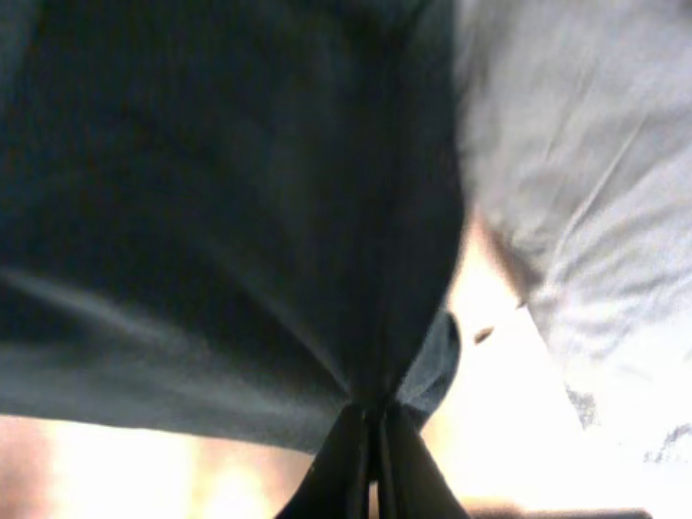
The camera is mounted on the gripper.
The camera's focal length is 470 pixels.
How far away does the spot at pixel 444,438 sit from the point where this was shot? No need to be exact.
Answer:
0.36 metres
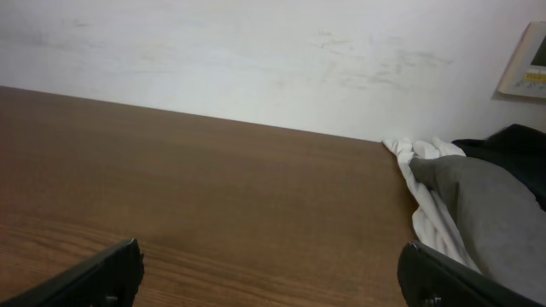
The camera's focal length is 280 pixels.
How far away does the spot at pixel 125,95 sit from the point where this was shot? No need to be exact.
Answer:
0.67 metres
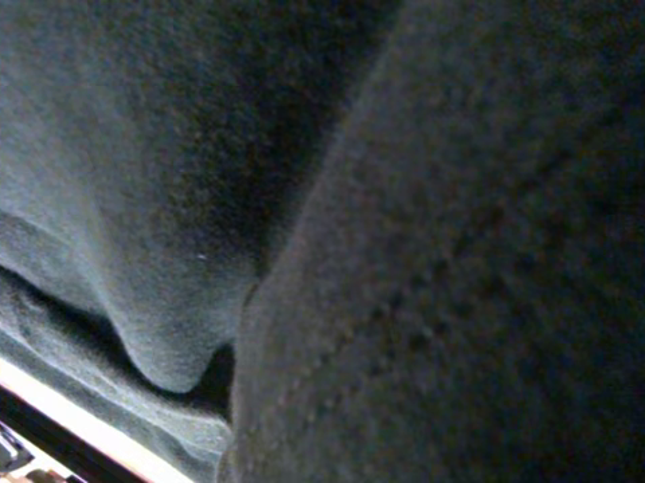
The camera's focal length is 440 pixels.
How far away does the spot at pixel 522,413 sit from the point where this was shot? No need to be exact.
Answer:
0.05 metres
